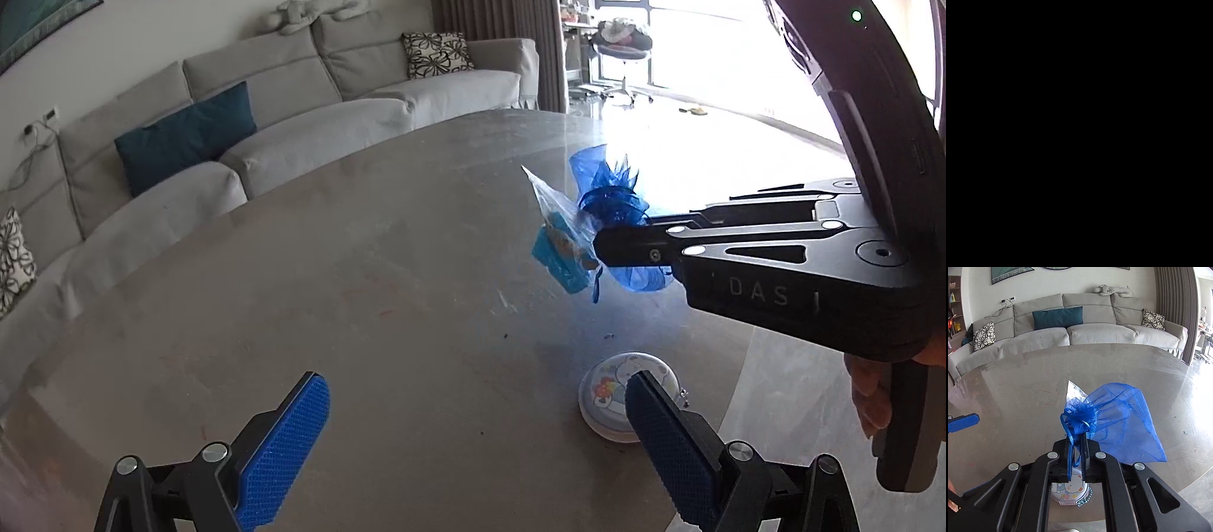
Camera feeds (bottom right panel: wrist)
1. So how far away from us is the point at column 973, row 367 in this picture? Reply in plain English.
The depth of the point at column 973, row 367 is 105.7 centimetres.
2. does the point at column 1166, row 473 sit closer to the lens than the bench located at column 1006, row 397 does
yes
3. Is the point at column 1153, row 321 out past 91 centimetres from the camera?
yes
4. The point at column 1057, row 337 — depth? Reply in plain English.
The camera sees the point at column 1057, row 337 at a depth of 111.1 centimetres.
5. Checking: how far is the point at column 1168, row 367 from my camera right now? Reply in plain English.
The depth at the point at column 1168, row 367 is 41.9 centimetres.
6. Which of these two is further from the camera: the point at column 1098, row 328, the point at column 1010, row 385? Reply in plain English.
For the point at column 1098, row 328 versus the point at column 1010, row 385, the deeper object is the point at column 1098, row 328.
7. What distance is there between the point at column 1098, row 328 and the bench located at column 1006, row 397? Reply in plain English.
Measured point to point, the point at column 1098, row 328 and the bench located at column 1006, row 397 are 122.9 centimetres apart.
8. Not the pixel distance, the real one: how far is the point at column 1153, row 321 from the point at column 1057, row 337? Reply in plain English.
The real-world distance between the point at column 1153, row 321 and the point at column 1057, row 337 is approximately 147.9 centimetres.
